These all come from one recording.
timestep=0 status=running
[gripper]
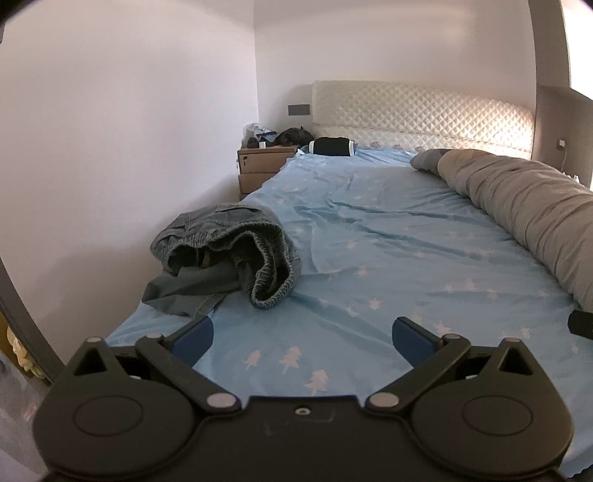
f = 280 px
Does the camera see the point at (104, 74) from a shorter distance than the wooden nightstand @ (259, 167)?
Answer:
Yes.
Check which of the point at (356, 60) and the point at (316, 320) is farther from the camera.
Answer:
The point at (356, 60).
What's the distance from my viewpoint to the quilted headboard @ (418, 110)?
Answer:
162.4 centimetres.
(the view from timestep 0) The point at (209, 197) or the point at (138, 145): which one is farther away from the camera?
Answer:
The point at (209, 197).
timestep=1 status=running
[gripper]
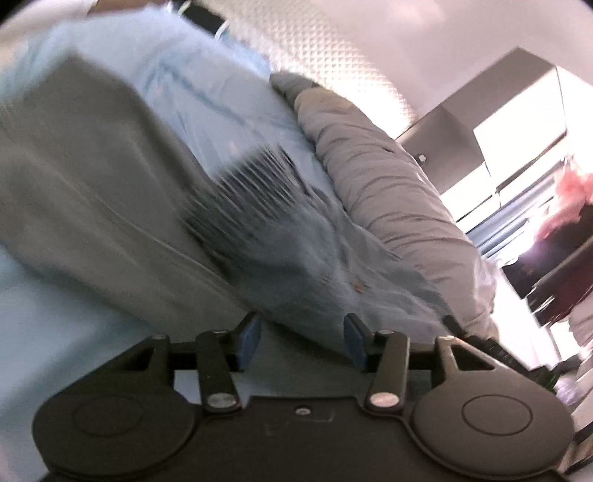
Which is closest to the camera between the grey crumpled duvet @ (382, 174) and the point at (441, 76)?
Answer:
The grey crumpled duvet @ (382, 174).
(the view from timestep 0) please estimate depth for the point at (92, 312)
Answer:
81.6 centimetres.
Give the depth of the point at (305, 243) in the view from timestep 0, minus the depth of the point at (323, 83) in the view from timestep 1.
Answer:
-86.6 centimetres.
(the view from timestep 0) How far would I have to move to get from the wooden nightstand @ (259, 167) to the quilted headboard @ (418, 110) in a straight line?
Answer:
119.3 centimetres.
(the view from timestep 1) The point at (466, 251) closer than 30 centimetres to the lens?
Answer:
No.
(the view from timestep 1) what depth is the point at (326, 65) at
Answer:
145.2 centimetres.
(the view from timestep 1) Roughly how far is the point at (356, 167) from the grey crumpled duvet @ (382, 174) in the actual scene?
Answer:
7.5 centimetres.
